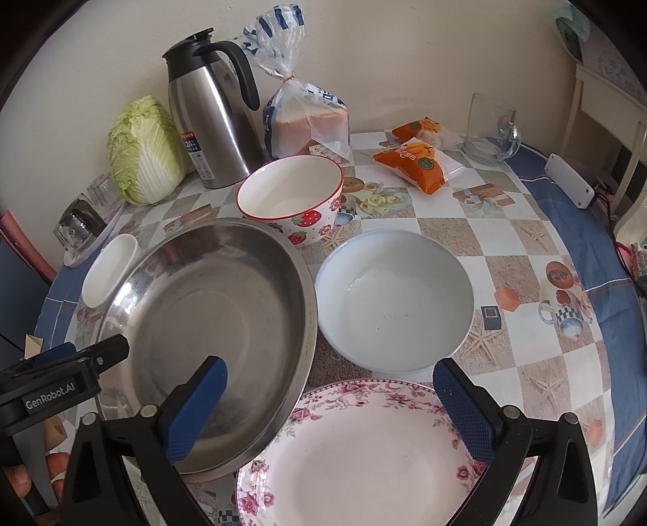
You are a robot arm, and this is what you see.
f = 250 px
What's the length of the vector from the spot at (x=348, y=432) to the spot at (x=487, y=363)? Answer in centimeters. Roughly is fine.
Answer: 13 centimeters
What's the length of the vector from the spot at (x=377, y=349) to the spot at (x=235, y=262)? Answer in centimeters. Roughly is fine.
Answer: 15 centimeters
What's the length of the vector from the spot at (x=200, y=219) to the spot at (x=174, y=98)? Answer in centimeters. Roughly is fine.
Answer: 21 centimeters
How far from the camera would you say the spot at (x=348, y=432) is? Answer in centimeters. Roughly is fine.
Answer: 16 centimeters
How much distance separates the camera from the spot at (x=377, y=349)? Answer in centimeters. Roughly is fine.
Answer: 19 centimeters
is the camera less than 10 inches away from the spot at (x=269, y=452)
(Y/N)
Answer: Y
